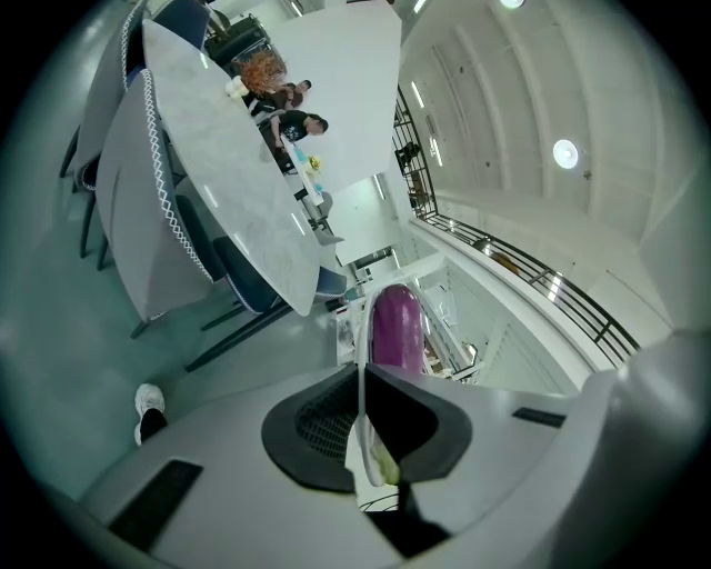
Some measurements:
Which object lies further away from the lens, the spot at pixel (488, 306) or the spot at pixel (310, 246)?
the spot at pixel (488, 306)
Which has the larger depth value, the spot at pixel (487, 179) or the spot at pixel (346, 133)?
the spot at pixel (487, 179)
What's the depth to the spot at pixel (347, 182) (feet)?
9.8 feet
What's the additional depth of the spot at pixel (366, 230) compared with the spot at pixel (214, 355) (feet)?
18.0 feet
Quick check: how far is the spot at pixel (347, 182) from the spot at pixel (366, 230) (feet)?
10.1 feet
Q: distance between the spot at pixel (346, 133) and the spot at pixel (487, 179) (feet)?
17.4 feet
